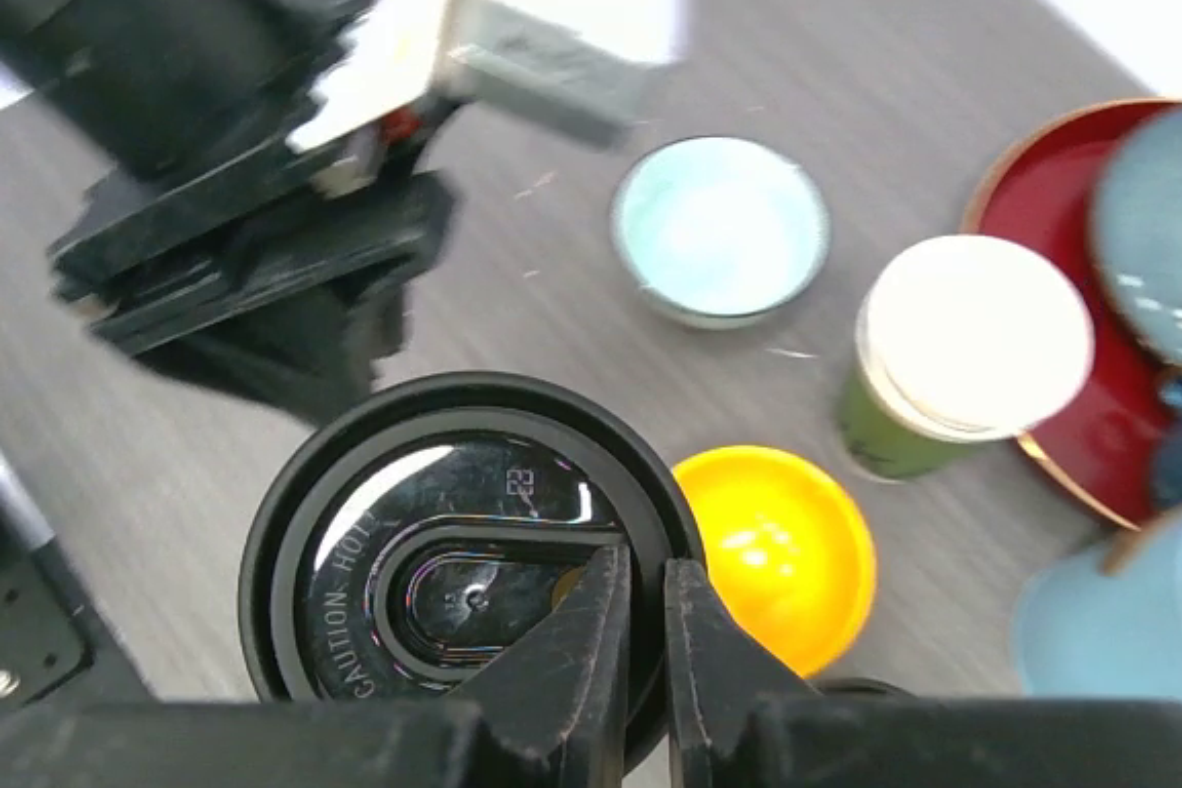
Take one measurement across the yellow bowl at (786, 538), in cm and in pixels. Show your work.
Physical span ≈ 10.5 cm
Edges: (753, 448), (827, 664)
Apparent span = sqrt((827 - 753)^2 + (664 - 448)^2) = 228 px
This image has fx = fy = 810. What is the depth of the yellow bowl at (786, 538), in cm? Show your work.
Depth = focal length * physical span / apparent span = 810 * 10.5 / 228 = 37.3 cm
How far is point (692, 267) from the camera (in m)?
0.46
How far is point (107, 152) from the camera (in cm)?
16.9
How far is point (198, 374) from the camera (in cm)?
22.0
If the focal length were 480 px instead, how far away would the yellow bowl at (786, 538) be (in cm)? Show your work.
Depth = focal length * physical span / apparent span = 480 * 10.5 / 228 = 22.1 cm
